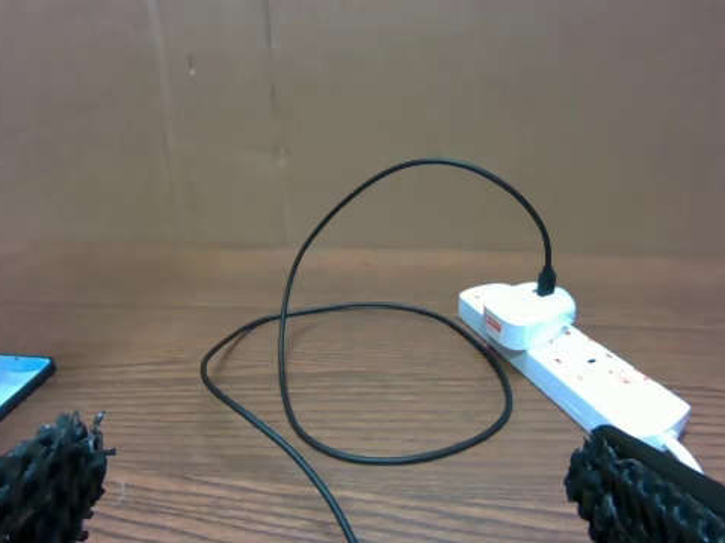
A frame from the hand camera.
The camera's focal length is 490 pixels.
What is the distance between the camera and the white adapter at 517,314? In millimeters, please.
Roughly 383 mm.
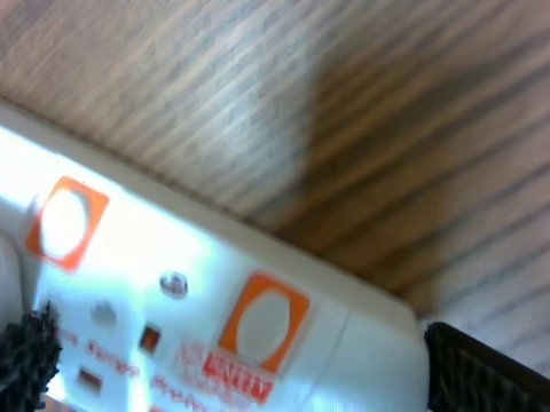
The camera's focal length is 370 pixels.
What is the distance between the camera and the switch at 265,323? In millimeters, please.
Roughly 85 mm.
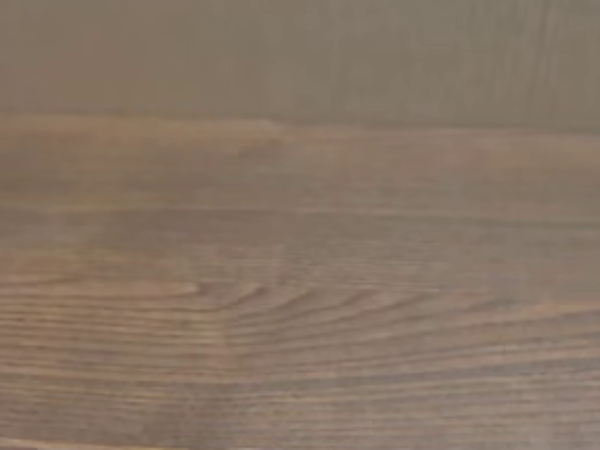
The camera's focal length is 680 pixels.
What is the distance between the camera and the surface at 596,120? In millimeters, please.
Roughly 603 mm.
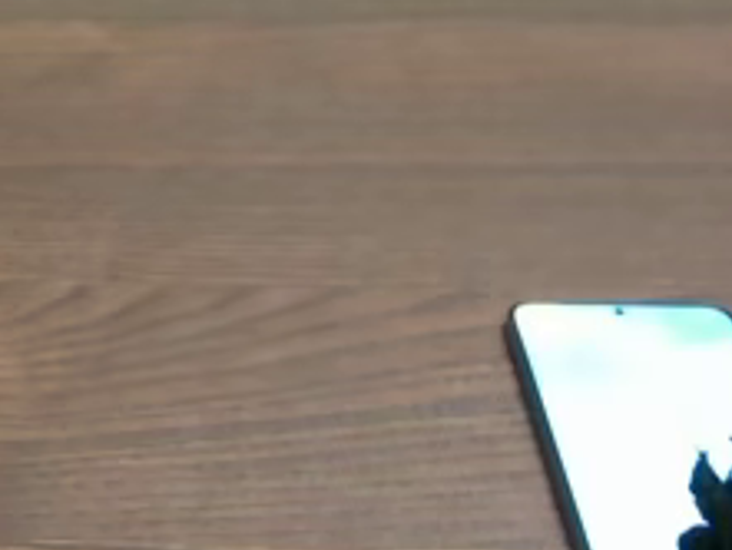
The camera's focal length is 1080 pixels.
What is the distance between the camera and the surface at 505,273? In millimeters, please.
Roughly 426 mm.
